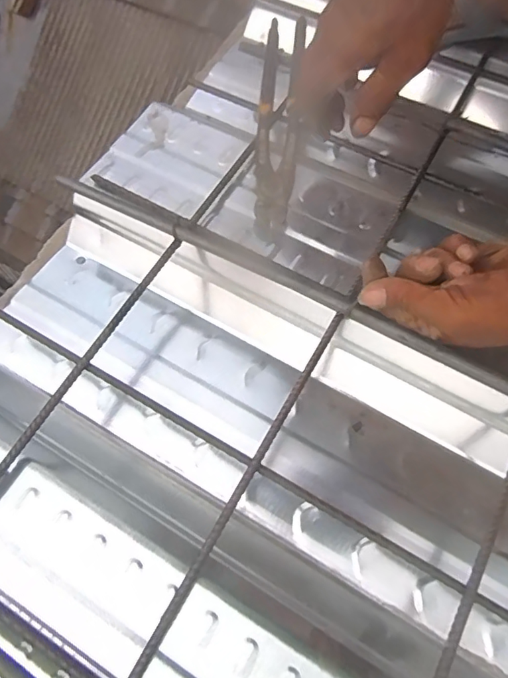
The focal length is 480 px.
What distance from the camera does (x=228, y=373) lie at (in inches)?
15.80

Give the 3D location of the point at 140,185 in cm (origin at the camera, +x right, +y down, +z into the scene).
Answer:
(-10.1, -13.7, 43.0)

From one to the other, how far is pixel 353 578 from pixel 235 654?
0.324ft

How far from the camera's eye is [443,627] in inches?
12.58

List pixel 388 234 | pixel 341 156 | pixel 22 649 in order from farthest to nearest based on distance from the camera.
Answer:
pixel 341 156, pixel 388 234, pixel 22 649

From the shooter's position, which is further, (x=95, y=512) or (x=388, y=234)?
(x=388, y=234)

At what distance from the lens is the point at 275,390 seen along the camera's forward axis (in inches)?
15.53

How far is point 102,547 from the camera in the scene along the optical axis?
311mm

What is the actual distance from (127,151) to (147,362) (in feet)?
0.649

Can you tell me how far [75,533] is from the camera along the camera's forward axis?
313 mm

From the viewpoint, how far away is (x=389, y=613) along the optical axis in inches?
13.05

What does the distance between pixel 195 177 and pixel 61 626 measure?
1.172 feet

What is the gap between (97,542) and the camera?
312 millimetres

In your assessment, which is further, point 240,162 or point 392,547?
point 240,162

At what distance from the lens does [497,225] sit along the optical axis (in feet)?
1.499

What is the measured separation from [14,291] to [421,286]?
0.350m

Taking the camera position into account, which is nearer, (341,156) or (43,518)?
(43,518)

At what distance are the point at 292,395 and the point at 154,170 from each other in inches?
9.76

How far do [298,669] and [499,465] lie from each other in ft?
0.825

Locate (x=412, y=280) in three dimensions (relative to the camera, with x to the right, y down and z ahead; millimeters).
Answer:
(108, -40, 328)

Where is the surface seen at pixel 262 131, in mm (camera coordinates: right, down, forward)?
(7, -183, 424)

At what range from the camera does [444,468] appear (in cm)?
36.6

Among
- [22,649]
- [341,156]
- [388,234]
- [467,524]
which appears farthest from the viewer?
[341,156]
